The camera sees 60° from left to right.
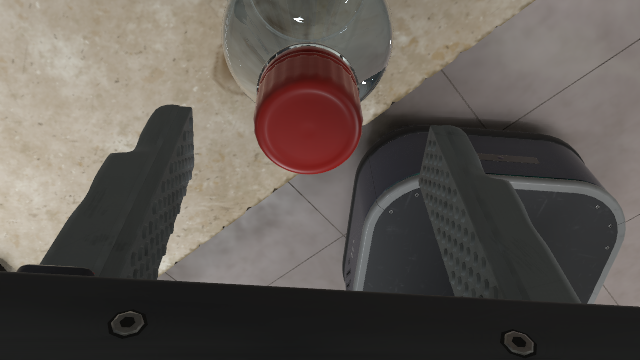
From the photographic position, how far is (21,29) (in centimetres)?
39.6

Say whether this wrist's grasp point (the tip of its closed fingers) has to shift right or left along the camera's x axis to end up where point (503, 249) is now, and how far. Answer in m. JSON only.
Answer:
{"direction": "right", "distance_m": 0.040}

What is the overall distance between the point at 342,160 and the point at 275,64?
3.8 centimetres

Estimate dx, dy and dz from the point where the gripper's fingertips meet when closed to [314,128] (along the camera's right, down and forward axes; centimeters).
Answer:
(0.1, -0.6, 0.5)

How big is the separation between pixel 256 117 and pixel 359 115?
1.22 inches

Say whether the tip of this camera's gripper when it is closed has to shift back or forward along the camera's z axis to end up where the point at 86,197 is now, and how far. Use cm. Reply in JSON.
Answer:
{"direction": "back", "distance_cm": 5.0}

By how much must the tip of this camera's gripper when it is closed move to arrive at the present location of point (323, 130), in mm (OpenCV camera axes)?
(4, -5, 6)

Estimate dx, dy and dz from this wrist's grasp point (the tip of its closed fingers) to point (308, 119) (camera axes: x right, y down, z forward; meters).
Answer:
(-0.001, -0.008, 0.004)

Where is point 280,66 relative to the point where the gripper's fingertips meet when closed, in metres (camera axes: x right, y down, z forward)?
(-0.010, -0.026, 0.011)

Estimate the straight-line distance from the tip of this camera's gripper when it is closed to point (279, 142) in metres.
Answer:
0.012

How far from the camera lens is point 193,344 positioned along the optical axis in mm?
68

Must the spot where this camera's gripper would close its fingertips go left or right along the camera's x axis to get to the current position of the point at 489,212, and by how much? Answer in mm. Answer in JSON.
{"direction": "right", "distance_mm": 40}

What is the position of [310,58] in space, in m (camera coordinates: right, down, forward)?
(-0.003, -0.038, 0.174)

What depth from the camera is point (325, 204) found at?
4.101ft

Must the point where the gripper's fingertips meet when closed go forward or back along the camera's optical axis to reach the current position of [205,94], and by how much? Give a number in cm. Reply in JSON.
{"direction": "forward", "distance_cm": 26.2}

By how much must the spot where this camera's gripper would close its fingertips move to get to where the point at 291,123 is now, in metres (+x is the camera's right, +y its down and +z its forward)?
(-0.006, -0.007, 0.004)

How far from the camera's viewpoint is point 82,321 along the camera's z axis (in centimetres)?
6.9

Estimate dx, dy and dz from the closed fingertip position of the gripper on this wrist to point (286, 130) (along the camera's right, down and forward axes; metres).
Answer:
(-0.007, -0.005, 0.005)

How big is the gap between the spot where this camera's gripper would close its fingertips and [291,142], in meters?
0.010

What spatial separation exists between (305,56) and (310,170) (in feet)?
0.119
